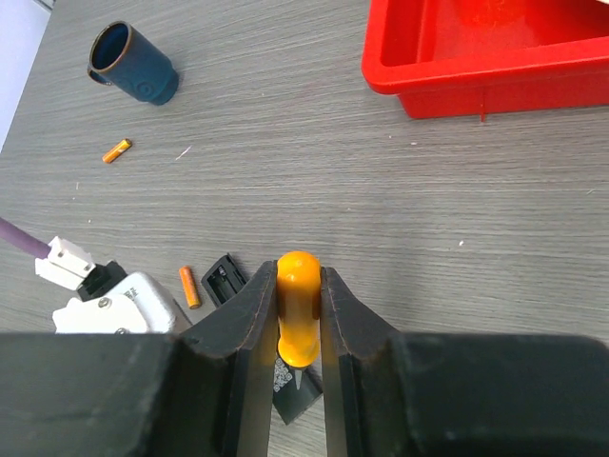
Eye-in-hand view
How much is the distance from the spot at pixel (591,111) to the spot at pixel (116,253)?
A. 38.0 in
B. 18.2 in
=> B. 18.2 in
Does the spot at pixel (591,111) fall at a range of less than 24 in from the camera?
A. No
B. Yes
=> B. Yes
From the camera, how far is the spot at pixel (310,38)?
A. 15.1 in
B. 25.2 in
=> A. 15.1 in
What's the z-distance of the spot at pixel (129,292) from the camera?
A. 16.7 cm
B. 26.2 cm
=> A. 16.7 cm
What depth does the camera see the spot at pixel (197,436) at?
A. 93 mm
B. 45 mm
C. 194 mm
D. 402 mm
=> B. 45 mm
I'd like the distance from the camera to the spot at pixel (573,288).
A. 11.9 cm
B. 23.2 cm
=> B. 23.2 cm
